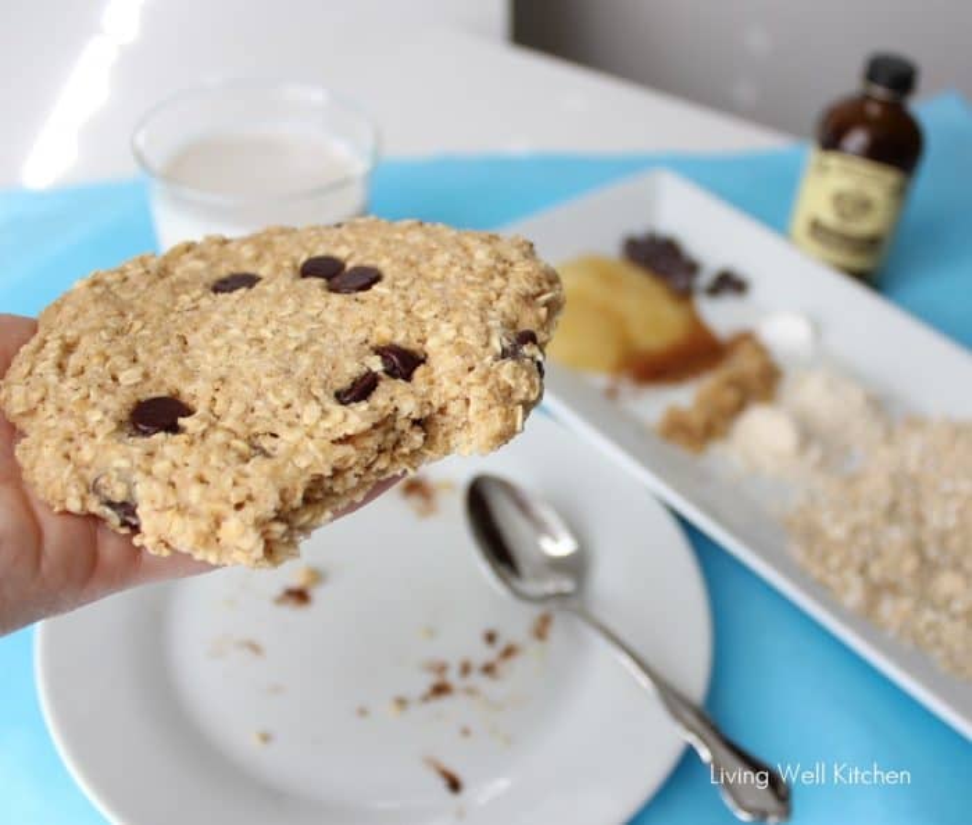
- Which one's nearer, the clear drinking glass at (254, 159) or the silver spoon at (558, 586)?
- the silver spoon
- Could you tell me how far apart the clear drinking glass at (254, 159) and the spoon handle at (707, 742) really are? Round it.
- 0.29 metres
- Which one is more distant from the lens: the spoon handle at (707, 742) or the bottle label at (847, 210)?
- the bottle label
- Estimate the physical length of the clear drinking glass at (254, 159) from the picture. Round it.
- 0.09 metres
